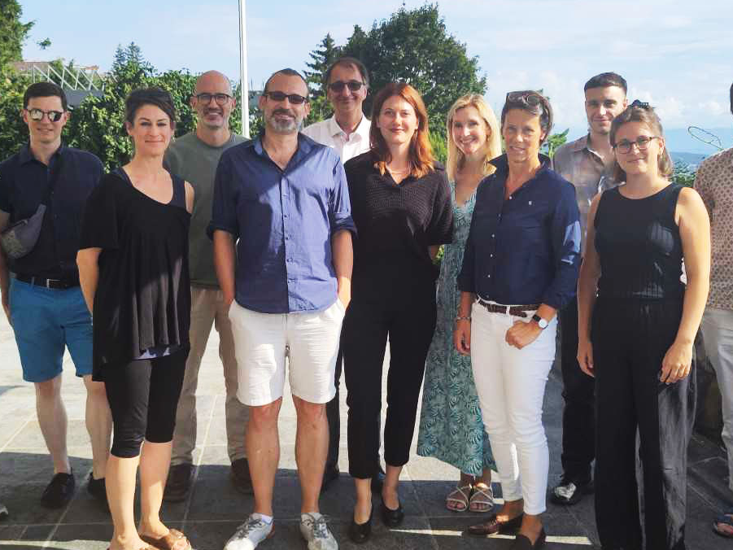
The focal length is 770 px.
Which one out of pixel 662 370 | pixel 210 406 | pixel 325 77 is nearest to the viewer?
pixel 662 370

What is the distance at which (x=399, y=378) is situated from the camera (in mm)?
3603

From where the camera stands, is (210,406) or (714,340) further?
(210,406)

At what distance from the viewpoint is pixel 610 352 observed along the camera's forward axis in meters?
3.30

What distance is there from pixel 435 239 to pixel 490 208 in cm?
31

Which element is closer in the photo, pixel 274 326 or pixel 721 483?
pixel 274 326

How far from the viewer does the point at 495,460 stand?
3.63 m

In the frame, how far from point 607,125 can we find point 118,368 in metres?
2.70

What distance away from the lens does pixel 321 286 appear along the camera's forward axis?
3.29 m

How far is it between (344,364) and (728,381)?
1830mm

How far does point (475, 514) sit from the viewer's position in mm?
3838

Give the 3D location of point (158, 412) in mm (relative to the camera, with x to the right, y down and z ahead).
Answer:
(-891, 589, 3281)

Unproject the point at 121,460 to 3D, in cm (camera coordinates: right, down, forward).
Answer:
(-103, 78, 322)

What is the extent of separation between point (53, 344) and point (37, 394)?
0.99 ft

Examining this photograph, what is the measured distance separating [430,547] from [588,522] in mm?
845

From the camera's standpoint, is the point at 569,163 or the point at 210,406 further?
the point at 210,406

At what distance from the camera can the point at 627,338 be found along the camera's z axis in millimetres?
3232

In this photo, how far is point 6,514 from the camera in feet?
12.0

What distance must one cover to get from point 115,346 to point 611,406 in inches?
82.8

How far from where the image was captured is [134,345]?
3093 millimetres

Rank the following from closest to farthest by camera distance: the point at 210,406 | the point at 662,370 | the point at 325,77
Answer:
1. the point at 662,370
2. the point at 325,77
3. the point at 210,406

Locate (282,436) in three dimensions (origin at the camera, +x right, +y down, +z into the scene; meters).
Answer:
(-0.54, 1.04, 4.95)

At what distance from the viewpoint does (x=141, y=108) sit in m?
3.20
